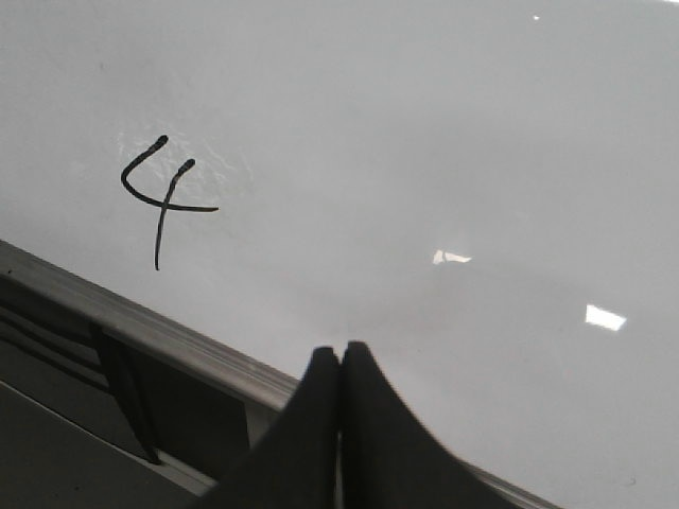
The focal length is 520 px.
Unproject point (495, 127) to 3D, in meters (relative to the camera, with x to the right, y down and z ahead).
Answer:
(0.068, -0.052, 0.233)

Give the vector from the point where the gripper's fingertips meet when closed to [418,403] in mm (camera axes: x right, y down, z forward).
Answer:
(36, 46, 136)

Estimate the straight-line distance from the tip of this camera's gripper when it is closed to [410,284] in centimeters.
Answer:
13.8

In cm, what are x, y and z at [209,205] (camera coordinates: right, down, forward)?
(-7.3, -2.1, 28.2)

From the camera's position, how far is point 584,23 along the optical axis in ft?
0.714

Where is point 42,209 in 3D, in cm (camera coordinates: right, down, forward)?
(-18.1, -2.1, 31.6)

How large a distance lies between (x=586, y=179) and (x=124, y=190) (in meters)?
0.240

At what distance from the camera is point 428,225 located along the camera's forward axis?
246 millimetres

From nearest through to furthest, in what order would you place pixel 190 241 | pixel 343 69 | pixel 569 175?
1. pixel 569 175
2. pixel 343 69
3. pixel 190 241

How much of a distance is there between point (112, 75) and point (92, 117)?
0.027 meters

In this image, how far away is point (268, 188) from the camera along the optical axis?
0.270m

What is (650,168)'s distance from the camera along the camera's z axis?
0.706ft

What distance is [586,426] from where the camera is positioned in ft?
0.756

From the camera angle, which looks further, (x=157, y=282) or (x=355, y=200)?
(x=157, y=282)

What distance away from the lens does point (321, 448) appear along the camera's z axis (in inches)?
2.94

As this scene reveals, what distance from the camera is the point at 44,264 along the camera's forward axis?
315 mm

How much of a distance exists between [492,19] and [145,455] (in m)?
0.580

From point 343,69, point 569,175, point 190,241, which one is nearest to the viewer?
point 569,175

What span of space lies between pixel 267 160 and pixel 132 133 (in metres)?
0.085

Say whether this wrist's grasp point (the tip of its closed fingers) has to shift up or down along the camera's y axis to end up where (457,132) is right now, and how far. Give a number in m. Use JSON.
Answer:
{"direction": "up", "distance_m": 0.083}

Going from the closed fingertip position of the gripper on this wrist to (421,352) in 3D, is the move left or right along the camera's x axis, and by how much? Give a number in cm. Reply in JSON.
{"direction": "right", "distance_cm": 3.7}

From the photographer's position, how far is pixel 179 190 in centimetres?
28.7

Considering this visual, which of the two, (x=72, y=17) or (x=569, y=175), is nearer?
(x=569, y=175)

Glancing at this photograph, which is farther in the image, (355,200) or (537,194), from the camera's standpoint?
(355,200)

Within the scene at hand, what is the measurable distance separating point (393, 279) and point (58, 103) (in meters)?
0.222

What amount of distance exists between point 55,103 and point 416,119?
215 millimetres

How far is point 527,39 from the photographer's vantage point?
0.225 m
